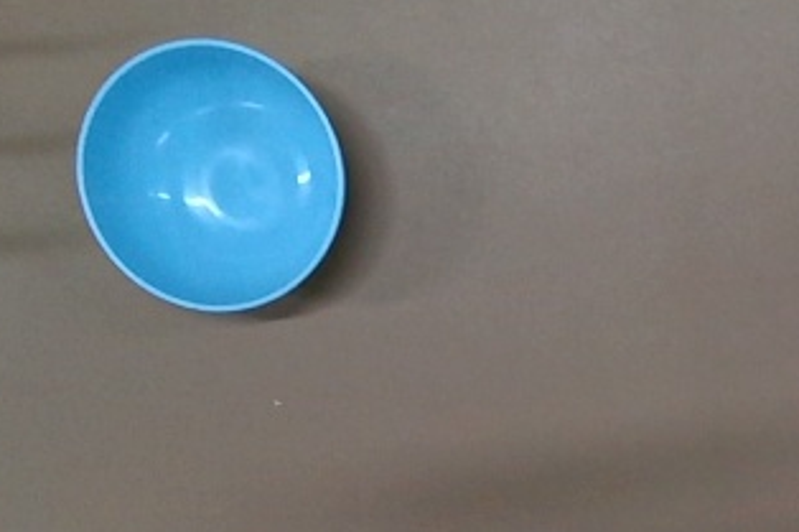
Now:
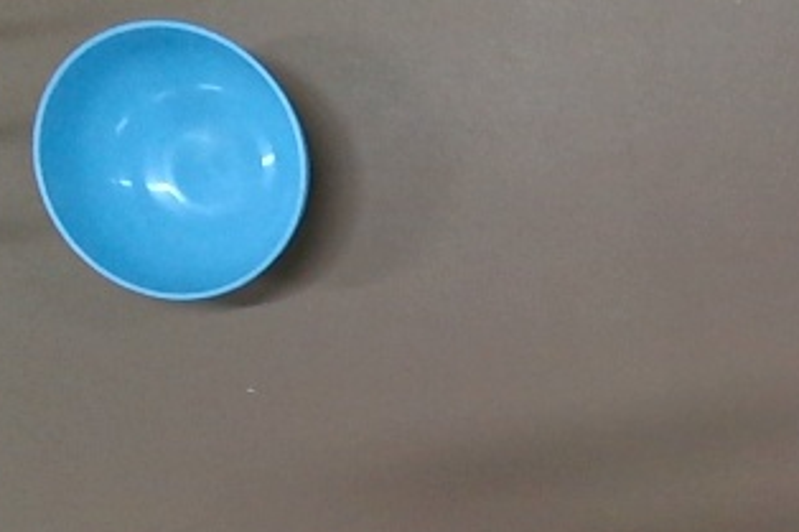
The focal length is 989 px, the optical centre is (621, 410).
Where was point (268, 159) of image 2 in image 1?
[304, 176]
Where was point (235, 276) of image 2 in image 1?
[268, 289]
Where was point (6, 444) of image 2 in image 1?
[33, 449]
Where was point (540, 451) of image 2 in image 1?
[562, 470]
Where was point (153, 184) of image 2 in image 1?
[191, 198]
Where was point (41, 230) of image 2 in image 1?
[77, 240]
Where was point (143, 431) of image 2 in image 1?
[169, 440]
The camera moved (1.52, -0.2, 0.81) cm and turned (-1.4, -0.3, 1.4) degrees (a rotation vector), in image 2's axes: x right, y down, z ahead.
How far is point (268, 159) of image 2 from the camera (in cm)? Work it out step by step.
Match in image 1: (304, 176)
Lens distortion: small
Without the rotation = (304, 176) rotated by (1.4, 0.3, -1.4) degrees = (302, 159)
Disparity in x = 302 − 268 = 34 px
Pixels from centre = 302 − 621 = -319 px
Depth = (focal length × move right − pixels from centre × move ahead) ÷ disparity = (989 × 1.52 − (-319) × 0.81) ÷ 34 = (1503.28 − (-258.39)) ÷ 34 = 1761.67 ÷ 34 = 51.8 cm
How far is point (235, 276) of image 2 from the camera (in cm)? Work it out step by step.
Match in image 1: (268, 289)
Lens distortion: small
Without the rotation = (268, 289) rotated by (1.4, 0.3, -1.4) degrees = (270, 273)
Disparity in x = 270 − 235 = 35 px
Pixels from centre = 270 − 621 = -351 px
Depth = (focal length × move right − pixels from centre × move ahead) ÷ disparity = (989 × 1.52 − (-351) × 0.81) ÷ 35 = (1503.28 − (-284.31)) ÷ 35 = 1787.59 ÷ 35 = 51.1 cm
